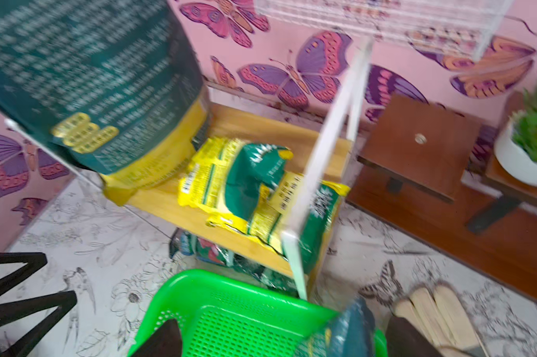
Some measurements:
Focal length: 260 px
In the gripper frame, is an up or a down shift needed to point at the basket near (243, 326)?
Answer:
Down.
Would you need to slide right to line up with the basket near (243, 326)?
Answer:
No.
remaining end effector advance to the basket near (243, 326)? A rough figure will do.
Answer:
25 cm.
